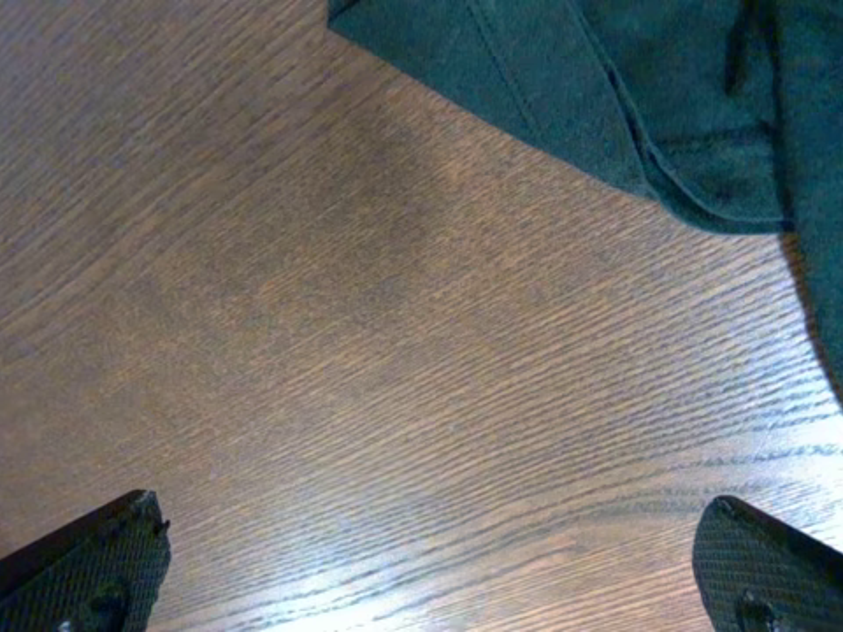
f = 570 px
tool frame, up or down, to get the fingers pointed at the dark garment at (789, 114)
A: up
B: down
A
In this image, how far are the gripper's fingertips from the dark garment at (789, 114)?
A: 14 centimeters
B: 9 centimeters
A
